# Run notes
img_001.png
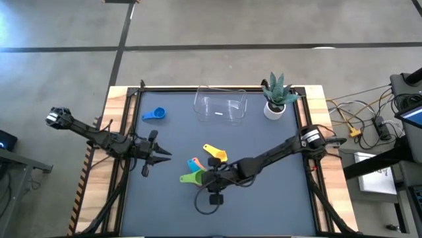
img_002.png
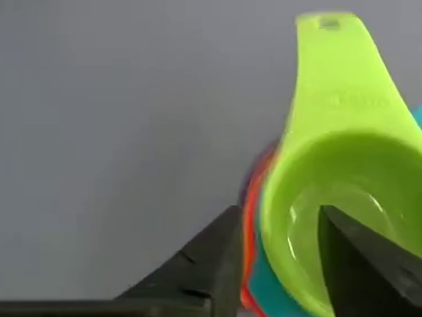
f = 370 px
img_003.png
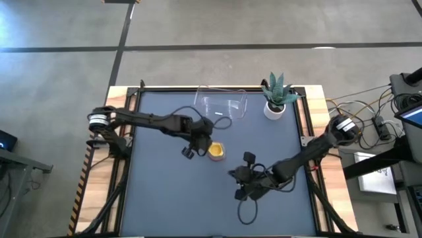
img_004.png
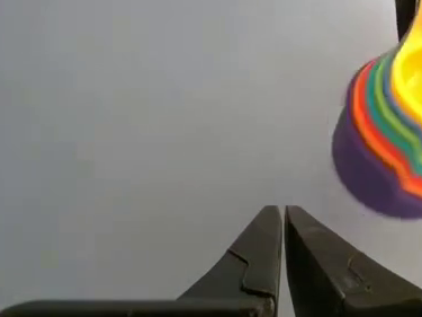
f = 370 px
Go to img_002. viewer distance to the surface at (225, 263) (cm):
7.2
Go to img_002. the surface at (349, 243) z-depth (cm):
8.1
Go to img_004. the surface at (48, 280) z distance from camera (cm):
20.1
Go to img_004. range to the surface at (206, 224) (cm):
22.1
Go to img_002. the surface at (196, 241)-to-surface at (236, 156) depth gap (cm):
9.2
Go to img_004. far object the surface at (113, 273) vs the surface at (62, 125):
surface at (62, 125)
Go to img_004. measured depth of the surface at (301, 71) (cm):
30.2
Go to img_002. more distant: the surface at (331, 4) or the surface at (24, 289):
surface at (331, 4)
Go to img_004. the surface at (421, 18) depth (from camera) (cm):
15.7
